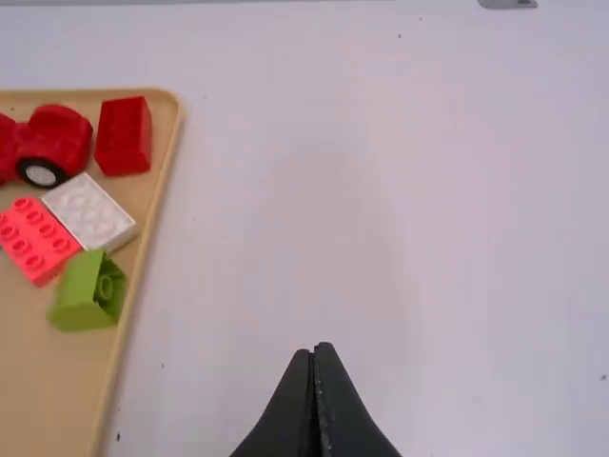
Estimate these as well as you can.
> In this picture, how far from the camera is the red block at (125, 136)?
About 24.7 cm from the camera.
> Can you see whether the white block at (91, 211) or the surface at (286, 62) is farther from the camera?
My answer is the surface at (286, 62).
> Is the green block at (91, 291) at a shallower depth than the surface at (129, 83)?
Yes
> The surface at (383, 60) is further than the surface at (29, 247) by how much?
The surface at (383, 60) sits 14.5 cm further back.
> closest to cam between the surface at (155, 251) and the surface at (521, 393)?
The closer one is the surface at (521, 393).
